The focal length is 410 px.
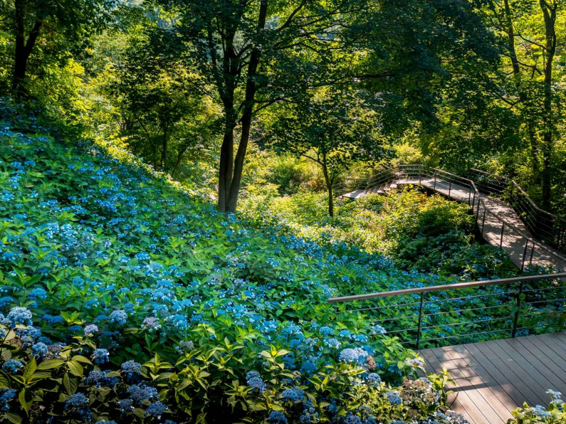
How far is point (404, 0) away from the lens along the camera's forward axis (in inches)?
357

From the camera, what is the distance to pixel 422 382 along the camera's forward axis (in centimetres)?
352

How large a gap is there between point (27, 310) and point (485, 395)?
4.28 metres

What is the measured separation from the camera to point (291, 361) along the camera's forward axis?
3.17 meters

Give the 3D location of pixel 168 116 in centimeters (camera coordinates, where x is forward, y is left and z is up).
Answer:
(1260, 355, 297)

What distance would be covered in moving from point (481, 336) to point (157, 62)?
29.6 ft

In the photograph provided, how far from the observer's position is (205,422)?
2589 millimetres

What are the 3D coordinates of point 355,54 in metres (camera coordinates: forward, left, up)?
(10.60, -1.88, 4.09)

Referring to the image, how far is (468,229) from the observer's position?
13.0 meters

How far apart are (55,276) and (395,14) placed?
864 cm

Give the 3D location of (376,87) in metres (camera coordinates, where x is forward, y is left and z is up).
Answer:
(10.45, -2.40, 3.19)

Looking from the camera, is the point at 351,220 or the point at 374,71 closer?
the point at 374,71

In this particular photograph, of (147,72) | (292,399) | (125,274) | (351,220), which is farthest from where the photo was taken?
(351,220)

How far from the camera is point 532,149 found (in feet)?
42.0

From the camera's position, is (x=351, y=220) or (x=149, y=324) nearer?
(x=149, y=324)

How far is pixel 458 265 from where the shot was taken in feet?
33.5

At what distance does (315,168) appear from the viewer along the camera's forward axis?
965 inches

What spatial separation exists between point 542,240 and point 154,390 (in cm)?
1251

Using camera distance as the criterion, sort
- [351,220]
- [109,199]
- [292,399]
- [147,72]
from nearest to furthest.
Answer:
[292,399] < [109,199] < [147,72] < [351,220]

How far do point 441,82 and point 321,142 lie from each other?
325cm

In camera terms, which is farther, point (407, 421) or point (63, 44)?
point (63, 44)

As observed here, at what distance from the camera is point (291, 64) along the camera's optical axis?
890 centimetres

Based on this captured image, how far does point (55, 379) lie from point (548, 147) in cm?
1389
